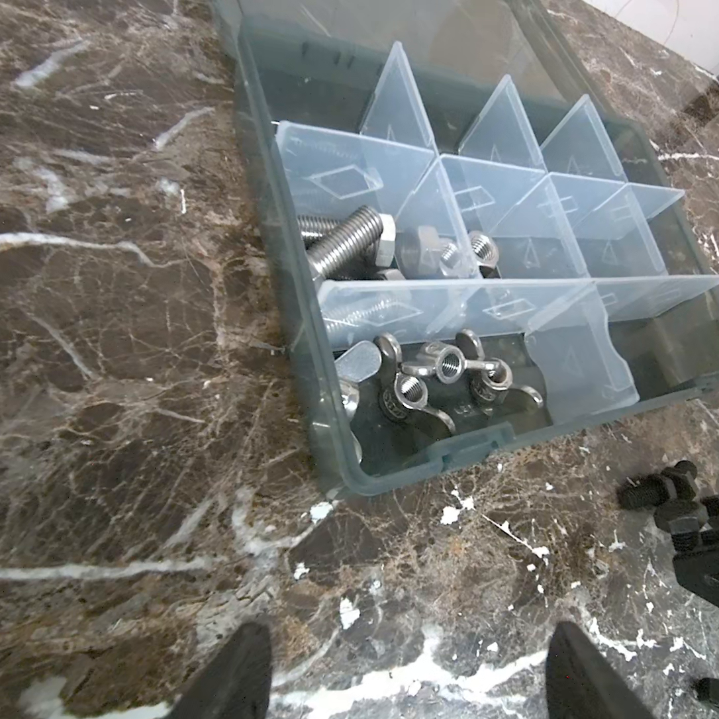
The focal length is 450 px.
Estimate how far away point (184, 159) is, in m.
0.21
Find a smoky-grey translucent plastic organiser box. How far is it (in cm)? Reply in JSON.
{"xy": [498, 167], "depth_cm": 22.3}
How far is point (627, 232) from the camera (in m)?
0.28
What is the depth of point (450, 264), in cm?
20.5
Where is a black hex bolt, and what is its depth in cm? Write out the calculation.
Location: (665, 486)
Edge pixels: (617, 494), (694, 478)
Span in pixels = √((694 − 617)² + (494 − 478)²) = 79 px
Real span ≈ 4.9 cm
Distance from the camera = focal length × real span / span in pixels = 450 × 4.9 / 79 = 27.9 cm
